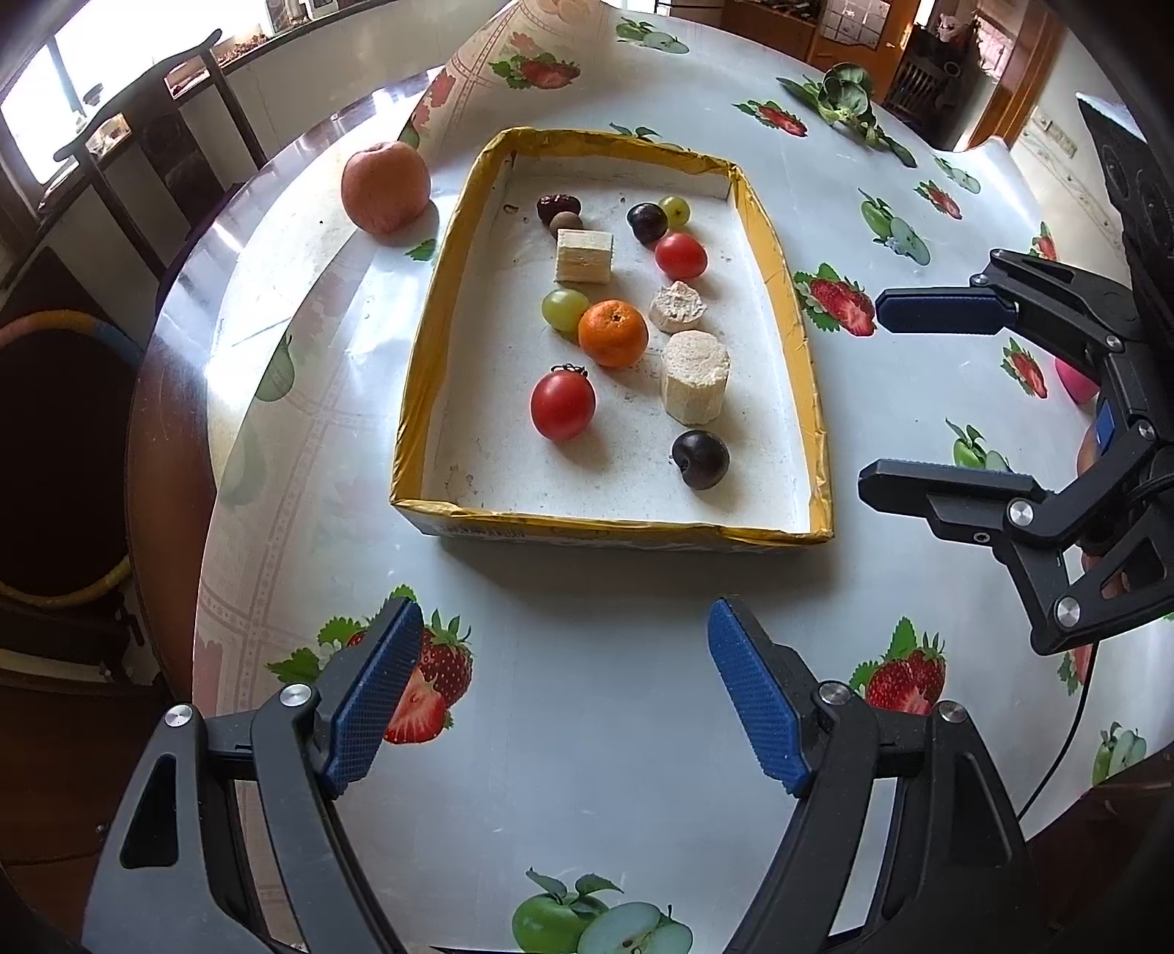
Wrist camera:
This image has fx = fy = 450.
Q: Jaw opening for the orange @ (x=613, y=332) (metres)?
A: I'd put it at 0.035 m.
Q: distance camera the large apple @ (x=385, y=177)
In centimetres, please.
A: 24.0 cm.
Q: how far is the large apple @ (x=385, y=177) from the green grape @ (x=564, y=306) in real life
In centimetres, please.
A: About 16.9 cm.
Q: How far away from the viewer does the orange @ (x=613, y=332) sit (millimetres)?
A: About 211 mm.
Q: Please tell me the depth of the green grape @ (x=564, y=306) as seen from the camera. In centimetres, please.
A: That's 22.5 cm.
